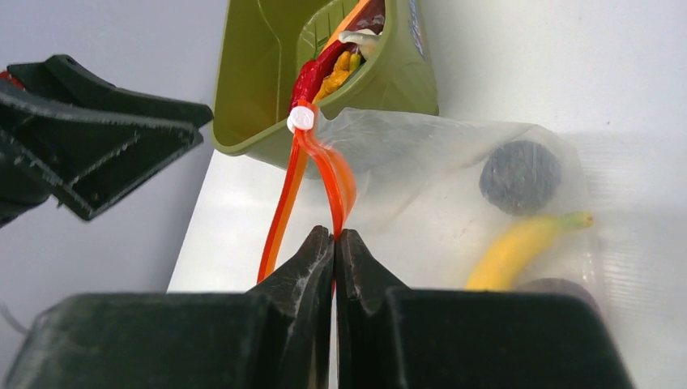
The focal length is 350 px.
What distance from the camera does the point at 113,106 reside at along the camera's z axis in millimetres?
274

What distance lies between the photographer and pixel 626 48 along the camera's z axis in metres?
0.338

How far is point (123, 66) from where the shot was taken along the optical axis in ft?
2.131

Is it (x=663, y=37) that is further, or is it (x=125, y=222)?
(x=125, y=222)

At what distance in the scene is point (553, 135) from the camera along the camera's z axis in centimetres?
35.2

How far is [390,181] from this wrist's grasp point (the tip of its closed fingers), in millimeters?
268

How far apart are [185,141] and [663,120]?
1.287ft

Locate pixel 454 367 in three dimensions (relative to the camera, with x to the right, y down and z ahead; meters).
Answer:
(0.010, 0.015, 0.030)

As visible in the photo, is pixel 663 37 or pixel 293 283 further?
pixel 663 37

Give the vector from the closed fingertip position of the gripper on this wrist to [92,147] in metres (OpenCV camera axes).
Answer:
(-0.148, -0.046, 0.061)

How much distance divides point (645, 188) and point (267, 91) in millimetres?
487

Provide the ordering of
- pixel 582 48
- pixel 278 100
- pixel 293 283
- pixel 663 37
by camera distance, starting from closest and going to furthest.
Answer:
pixel 293 283 < pixel 663 37 < pixel 582 48 < pixel 278 100

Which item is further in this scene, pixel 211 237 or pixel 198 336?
pixel 211 237

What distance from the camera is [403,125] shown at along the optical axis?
0.394 m

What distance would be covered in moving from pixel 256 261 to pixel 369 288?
0.516m

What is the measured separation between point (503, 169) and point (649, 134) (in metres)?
0.122

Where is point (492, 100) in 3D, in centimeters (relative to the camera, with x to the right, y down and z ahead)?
(17.7, -10.9, 40.7)

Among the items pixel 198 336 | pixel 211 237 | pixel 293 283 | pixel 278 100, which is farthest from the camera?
pixel 211 237

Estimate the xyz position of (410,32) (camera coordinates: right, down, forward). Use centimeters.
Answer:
(7.3, -16.9, 36.5)

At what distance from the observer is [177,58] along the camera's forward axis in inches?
28.00

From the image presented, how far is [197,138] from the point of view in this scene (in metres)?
0.230

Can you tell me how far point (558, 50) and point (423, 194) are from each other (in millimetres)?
214

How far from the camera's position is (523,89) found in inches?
15.28

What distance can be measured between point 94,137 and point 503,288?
1.101 feet

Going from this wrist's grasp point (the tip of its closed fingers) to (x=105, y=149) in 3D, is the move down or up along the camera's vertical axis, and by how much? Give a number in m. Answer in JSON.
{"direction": "up", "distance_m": 0.045}

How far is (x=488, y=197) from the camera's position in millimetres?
350

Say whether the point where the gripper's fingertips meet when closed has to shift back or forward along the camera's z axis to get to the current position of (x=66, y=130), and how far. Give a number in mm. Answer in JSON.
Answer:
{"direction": "forward", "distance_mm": 54}
